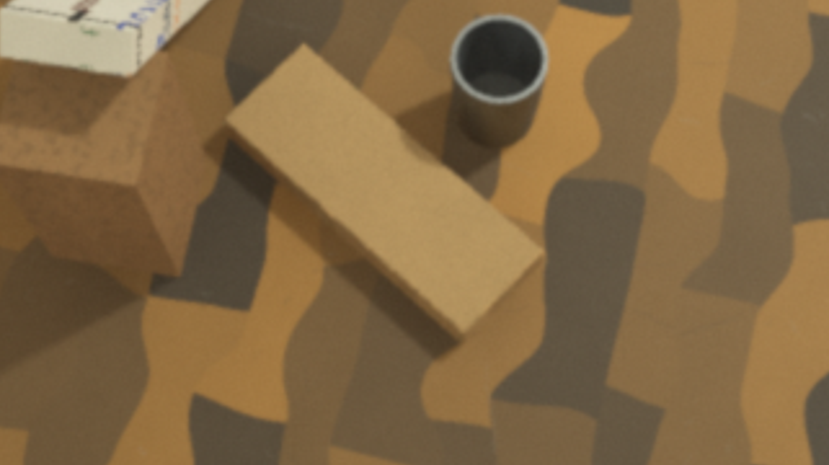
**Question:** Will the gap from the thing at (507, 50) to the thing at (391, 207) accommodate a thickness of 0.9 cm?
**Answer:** yes

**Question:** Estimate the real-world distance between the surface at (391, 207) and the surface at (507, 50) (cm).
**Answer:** 7.1 cm

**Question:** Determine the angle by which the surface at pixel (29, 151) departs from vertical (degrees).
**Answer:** 90 degrees

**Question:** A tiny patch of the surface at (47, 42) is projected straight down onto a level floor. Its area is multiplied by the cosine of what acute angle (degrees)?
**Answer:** 43 degrees

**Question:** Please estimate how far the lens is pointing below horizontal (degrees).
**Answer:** 69 degrees

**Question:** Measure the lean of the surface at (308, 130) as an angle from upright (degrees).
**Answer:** 90 degrees

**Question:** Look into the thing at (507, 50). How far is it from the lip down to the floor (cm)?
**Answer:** 3.8 cm

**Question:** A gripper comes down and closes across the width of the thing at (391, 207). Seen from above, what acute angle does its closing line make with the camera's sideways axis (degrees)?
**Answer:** 45 degrees

